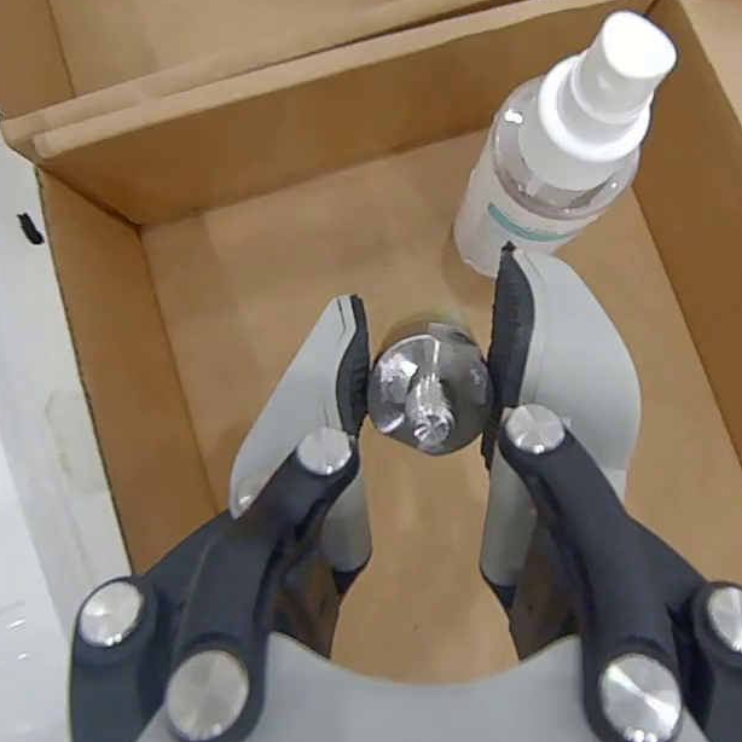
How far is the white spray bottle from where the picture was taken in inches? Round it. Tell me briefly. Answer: Maybe 5 inches.
